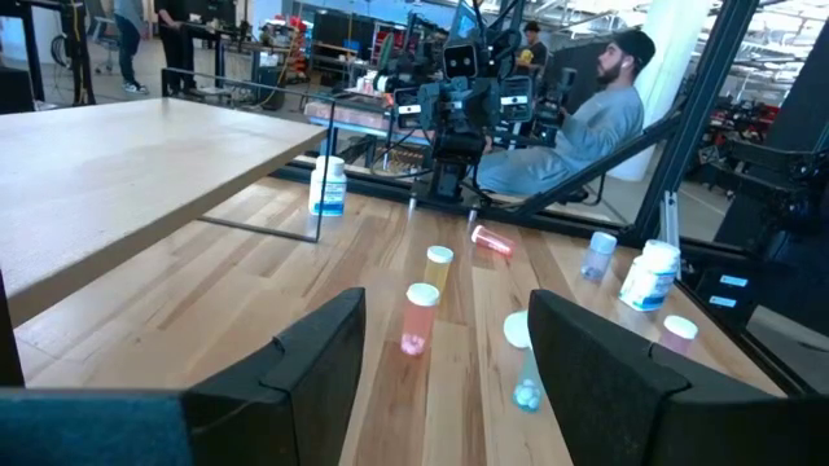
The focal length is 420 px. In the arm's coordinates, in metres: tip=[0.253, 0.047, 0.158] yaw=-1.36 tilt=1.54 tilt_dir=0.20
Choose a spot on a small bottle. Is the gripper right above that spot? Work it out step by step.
Small bottle: at (424, 295)
Where the gripper would land: below the image
Offset right in the image ≈ 0.016 m
Offset up in the image ≈ 0.210 m
Image right, in the arm's axes = (cos(yaw), sin(yaw)) = (cos(-1.36), sin(-1.36)) = (0.209, -0.978)
Image up, in the arm's axes = (-sin(yaw), cos(yaw)) = (0.978, 0.209)
Move = offset right × image right + offset up × image up = 0.016 × (0.209, -0.978) + 0.210 × (0.978, 0.209) = (0.209, 0.028) m
Target = tip + move = (0.253, 0.047) + (0.209, 0.028) = (0.462, 0.075) m
Distance to move = √(0.209² + 0.028²) = 0.211 m
Lined up (within 0.02 m)? 0.211 ≥ 0.02, so no
